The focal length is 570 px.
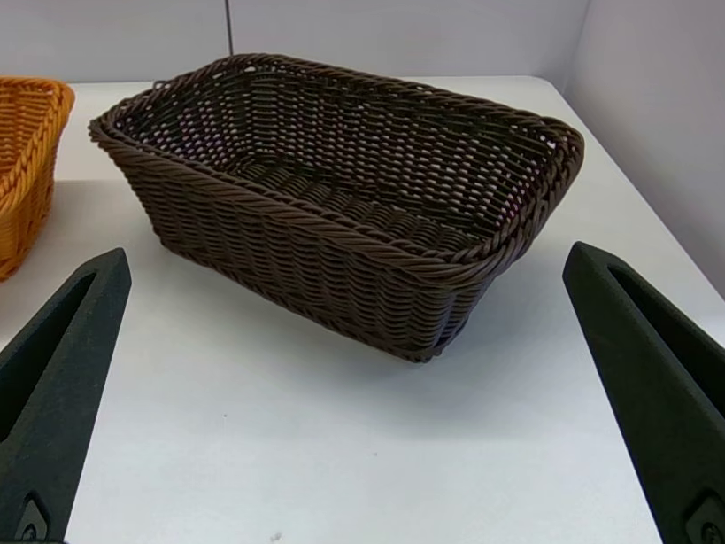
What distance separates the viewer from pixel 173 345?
354 millimetres

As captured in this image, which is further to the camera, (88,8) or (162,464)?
(88,8)

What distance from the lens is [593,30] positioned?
673 millimetres

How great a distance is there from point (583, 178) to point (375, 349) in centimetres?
29.4

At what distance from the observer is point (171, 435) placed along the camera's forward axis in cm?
30.2

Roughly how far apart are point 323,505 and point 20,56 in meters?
0.664

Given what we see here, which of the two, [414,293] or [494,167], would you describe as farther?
[494,167]

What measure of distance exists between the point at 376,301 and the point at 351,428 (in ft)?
0.234

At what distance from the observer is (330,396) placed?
0.330 meters

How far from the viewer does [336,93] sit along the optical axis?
1.502 feet

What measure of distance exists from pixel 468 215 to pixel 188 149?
0.757 ft

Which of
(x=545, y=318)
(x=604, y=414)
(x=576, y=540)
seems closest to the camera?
(x=576, y=540)

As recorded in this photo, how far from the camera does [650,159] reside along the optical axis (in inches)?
22.18

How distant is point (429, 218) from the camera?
46.4cm

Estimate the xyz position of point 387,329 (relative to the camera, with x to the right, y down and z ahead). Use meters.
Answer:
(0.013, 0.034, 0.338)

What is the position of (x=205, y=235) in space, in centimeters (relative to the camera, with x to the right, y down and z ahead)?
(-10.7, -2.5, 37.9)

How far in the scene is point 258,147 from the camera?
516mm

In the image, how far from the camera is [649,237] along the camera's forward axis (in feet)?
1.554

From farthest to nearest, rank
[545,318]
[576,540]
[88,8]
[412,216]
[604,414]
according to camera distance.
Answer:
[88,8]
[412,216]
[545,318]
[604,414]
[576,540]

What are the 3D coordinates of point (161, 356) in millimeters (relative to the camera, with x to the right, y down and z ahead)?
(-127, 53, 346)

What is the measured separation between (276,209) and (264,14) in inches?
16.95

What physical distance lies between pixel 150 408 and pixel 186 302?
9.1 cm

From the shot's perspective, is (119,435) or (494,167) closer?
(119,435)
